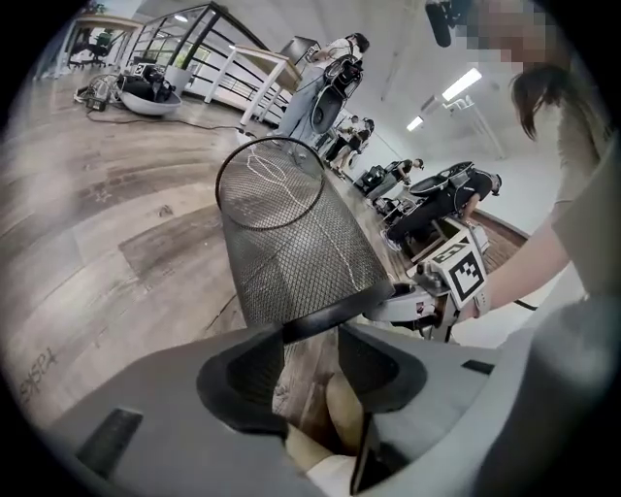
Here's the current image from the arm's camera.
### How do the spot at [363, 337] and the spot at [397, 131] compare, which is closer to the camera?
spot at [363, 337]

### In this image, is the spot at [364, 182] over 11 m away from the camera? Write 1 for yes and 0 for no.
0

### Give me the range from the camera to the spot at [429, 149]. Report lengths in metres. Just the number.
3.94

